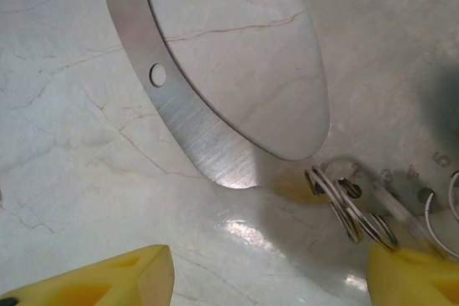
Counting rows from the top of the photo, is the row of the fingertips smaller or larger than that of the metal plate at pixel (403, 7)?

Larger.

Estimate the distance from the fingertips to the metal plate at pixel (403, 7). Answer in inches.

Approx. 3.1 in.

